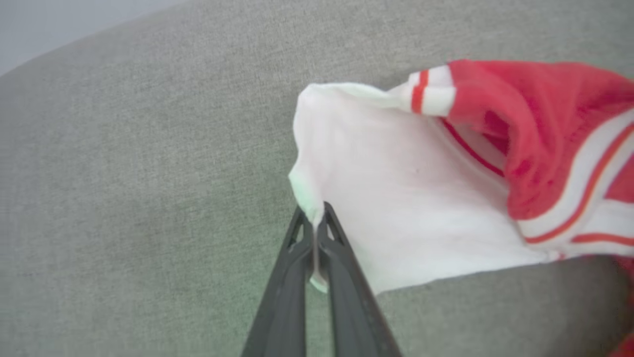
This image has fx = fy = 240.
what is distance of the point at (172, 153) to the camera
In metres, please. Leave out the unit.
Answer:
0.170
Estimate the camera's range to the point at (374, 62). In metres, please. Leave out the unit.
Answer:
0.174
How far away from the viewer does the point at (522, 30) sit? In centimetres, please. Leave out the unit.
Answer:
17.2
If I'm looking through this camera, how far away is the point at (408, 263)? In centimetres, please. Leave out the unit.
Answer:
12.7
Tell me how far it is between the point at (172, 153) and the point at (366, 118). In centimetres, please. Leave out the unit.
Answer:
13.4
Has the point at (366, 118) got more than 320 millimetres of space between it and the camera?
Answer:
no
